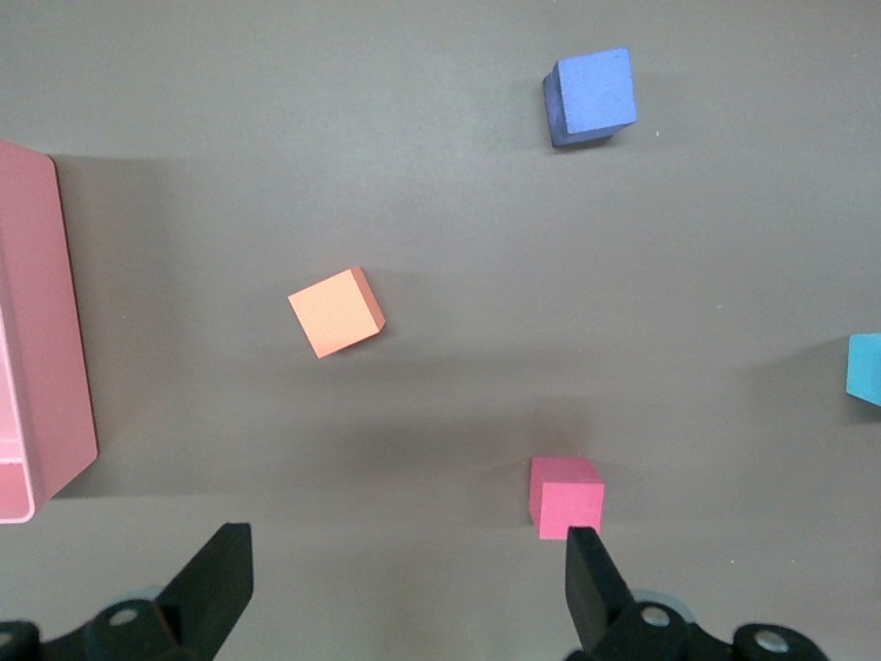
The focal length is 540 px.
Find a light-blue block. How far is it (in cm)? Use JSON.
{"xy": [858, 372], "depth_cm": 53.1}
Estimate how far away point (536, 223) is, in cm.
50.6
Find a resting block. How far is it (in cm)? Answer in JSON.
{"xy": [588, 88], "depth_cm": 42.9}
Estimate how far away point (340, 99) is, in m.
0.481
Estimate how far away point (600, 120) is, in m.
0.433
